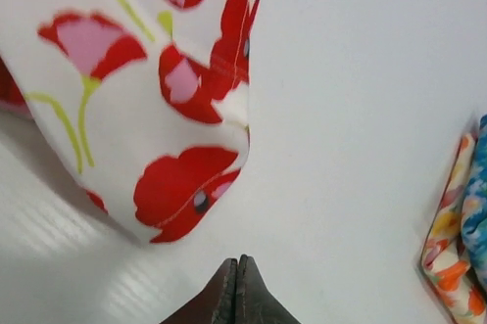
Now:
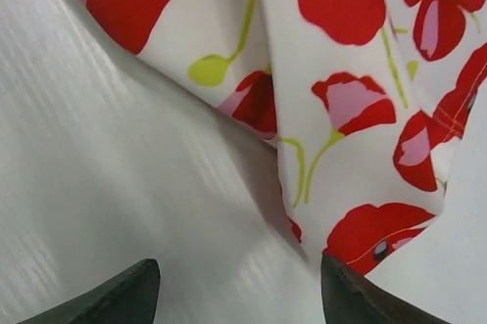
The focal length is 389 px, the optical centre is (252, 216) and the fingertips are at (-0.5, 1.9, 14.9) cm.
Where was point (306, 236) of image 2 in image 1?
[109, 204]
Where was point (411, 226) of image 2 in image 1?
[222, 170]
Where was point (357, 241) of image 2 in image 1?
[168, 196]
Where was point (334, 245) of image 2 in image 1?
[145, 205]
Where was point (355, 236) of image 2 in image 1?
[164, 192]
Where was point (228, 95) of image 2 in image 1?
out of view
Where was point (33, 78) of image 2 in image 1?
out of view
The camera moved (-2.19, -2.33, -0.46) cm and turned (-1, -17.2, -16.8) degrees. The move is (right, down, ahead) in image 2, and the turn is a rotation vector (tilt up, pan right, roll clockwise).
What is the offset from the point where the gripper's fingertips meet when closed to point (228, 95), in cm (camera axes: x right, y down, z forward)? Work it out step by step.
Same point in image 1: out of view, so can't triangulate
Estimated depth ≈ 13.6 cm
Right of the camera = (x − centre x) × depth ÷ focal length = (228 − 252) × 13.6 ÷ 389 = -0.8 cm
Down from the camera = (y − centre y) × depth ÷ focal length = (95 − 216) × 13.6 ÷ 389 = -4.2 cm
From the fingertips = (right, down, depth) − fingertips = (-0.8, -4.2, 13.6) − (-0.5, 1.9, 14.9) = (-0.3, -6.1, -1.3) cm
Would the fingertips close on that exact spot? no
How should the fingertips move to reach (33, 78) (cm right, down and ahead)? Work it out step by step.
Same point in image 1: out of view, so can't triangulate
Estimated depth ≈ 13.0 cm
Right of the camera = (x − centre x) × depth ÷ focal length = (33 − 252) × 13.0 ÷ 389 = -7.3 cm
Down from the camera = (y − centre y) × depth ÷ focal length = (78 − 216) × 13.0 ÷ 389 = -4.6 cm
From the fingertips = (right, down, depth) − fingertips = (-7.3, -4.6, 13.0) − (-0.5, 1.9, 14.9) = (-6.8, -6.5, -1.9) cm
Would the fingertips close on that exact spot? no
